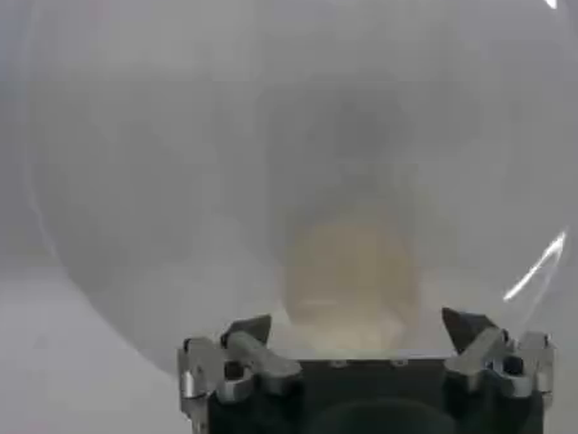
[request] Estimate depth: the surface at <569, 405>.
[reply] It's roughly 10.6 inches from the lens.
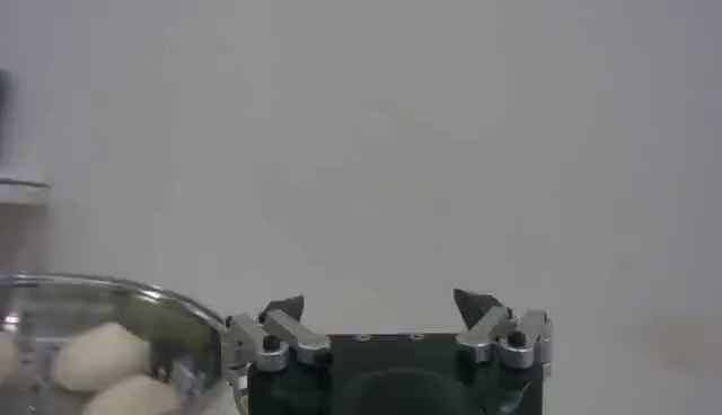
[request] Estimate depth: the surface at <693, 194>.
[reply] It's roughly 17.1 inches from the lens.
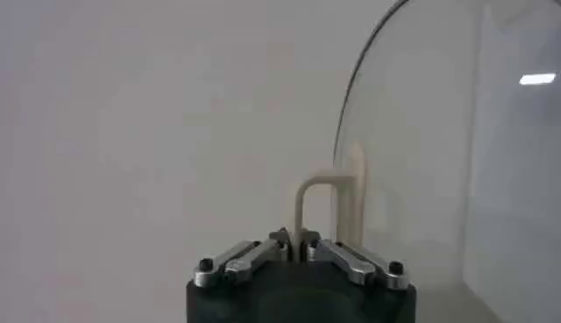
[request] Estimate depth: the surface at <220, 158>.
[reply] It's roughly 21.0 inches from the lens.
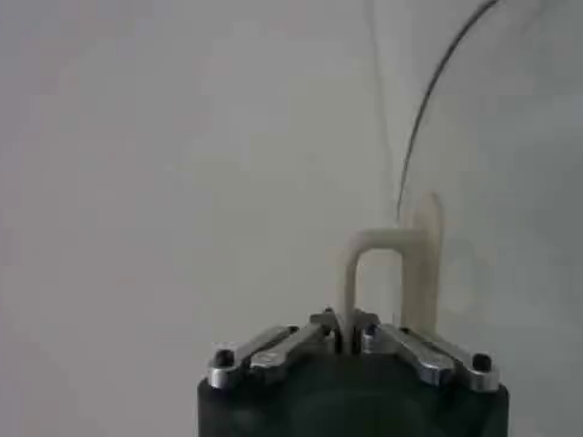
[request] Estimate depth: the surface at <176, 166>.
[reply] It's roughly 18.0 inches from the lens.
